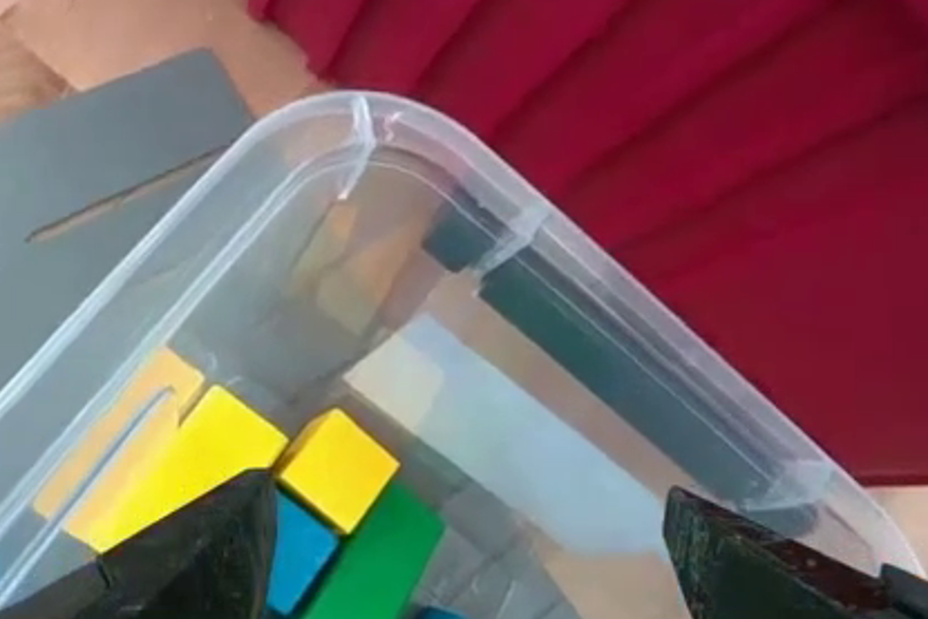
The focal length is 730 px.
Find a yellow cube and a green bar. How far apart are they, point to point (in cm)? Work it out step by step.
Yellow cube: at (338, 468), depth ≈ 23.0 cm
Green bar: at (361, 615), depth ≈ 23.2 cm
Offset across the image ≈ 4.8 cm
Depth offset = 23.2 − 23.0 = 0.2 cm
Distance = √(offset across the image² + depth offset²) = √(4.8² + 0.2²) = 4.8 cm
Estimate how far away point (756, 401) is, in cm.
15.7
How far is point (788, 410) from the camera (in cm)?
24.9
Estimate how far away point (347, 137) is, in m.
0.131
